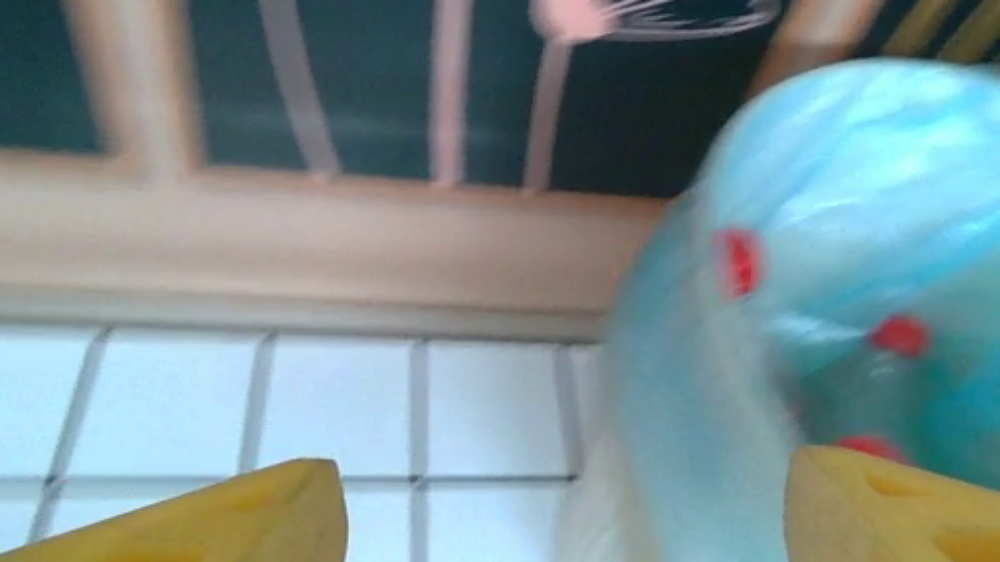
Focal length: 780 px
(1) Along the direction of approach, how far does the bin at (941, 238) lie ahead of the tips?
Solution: 24.8 centimetres
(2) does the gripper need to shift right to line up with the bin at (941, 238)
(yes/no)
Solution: yes
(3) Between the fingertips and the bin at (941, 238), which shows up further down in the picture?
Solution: the fingertips
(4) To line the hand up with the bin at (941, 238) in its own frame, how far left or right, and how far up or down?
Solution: 18.0 centimetres right / 10.1 centimetres down
